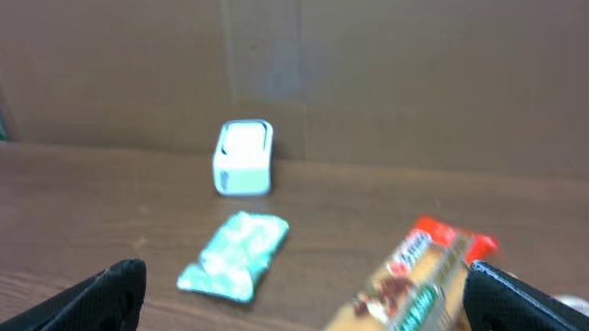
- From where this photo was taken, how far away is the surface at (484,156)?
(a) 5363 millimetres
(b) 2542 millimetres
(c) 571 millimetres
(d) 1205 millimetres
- (c)
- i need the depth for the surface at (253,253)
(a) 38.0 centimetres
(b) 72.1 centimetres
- (a)
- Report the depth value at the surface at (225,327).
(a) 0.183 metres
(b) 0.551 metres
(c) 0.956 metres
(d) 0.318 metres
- (d)
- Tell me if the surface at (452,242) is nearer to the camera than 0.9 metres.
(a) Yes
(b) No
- (a)
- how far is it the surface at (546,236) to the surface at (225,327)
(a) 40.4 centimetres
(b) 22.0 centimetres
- (a)
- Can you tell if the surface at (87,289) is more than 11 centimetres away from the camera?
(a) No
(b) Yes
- (a)
